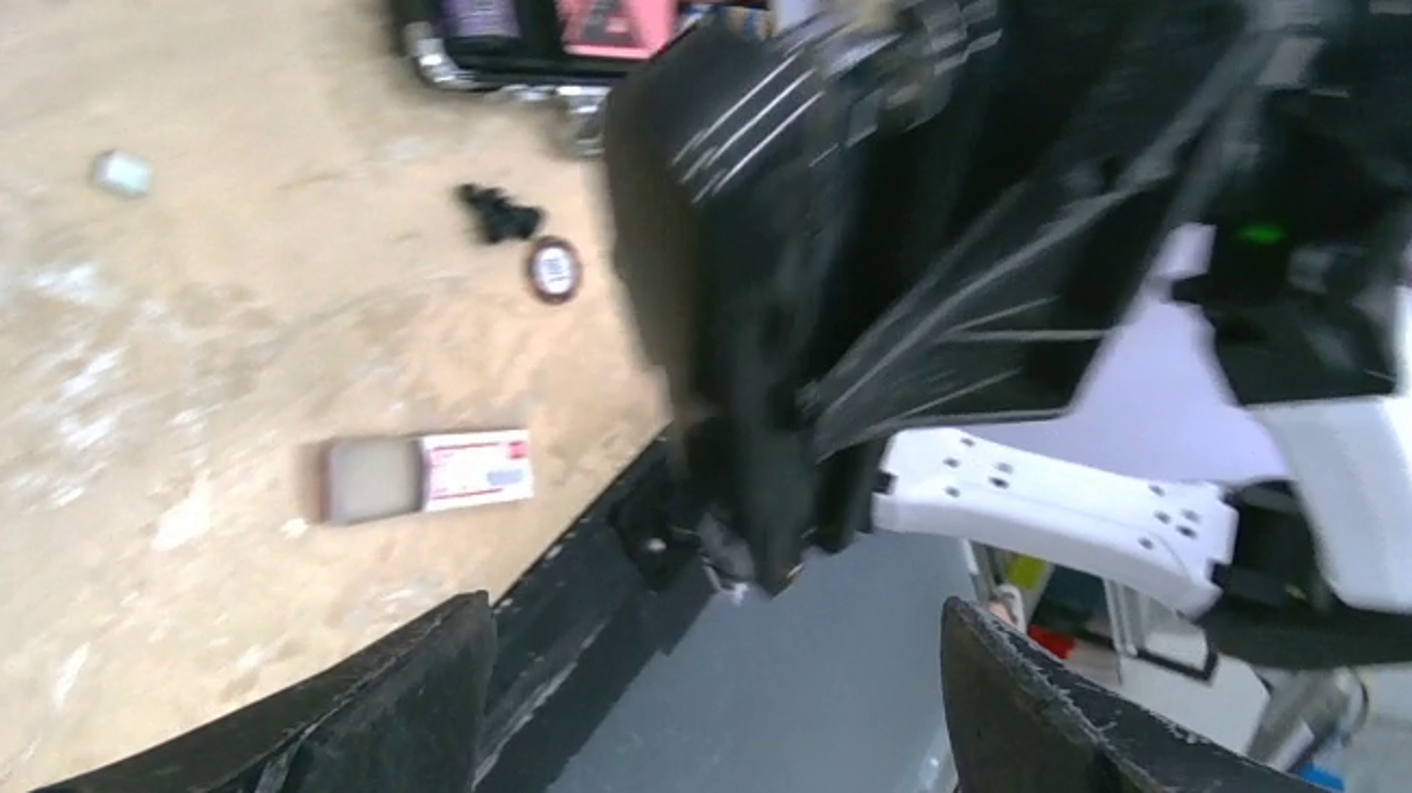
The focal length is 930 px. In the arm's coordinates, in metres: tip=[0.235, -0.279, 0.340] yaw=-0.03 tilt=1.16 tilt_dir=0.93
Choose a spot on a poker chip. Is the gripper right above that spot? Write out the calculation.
Poker chip: pixel (552, 256)
Where the gripper would land: (29, 523)
Error right in the picture ≈ 0.246 m
Error up in the picture ≈ 0.146 m
Picture right, in the arm's axes = (cos(yaw), sin(yaw)) = (cos(-0.03), sin(-0.03)) = (1.000, -0.030)
Picture up, in the arm's axes = (-sin(yaw), cos(yaw)) = (0.030, 1.000)
Move = error right × picture right + error up × picture up = 0.246 × (1.000, -0.030) + 0.146 × (0.030, 1.000) = (0.250, 0.139) m
New position = tip + move = (0.235, -0.279) + (0.250, 0.139) = (0.485, -0.140) m
Length of the move = √(0.250² + 0.139²) = 0.286 m
Lined up (within 0.02 m)? 0.286 ≥ 0.02, so no
